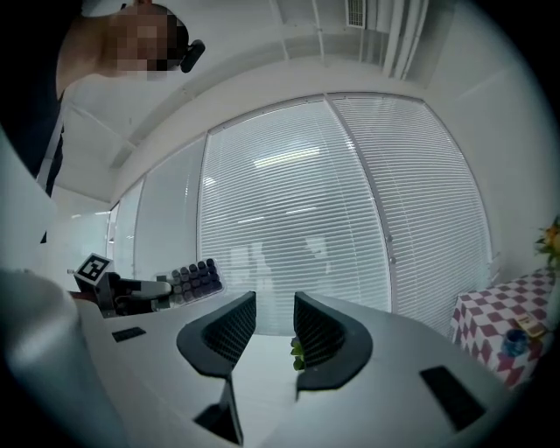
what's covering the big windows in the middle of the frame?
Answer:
Those are white horizontal blinds.
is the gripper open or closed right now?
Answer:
Open, with a gap between the fingers.
Estimate the camera's range to the point at 366,202. Report lengths in mm.
Answer:
596 mm
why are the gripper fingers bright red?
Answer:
They aren't red, the gripper fingers are black.
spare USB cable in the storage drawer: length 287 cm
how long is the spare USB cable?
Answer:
The spare USB cable is 287 cm long.
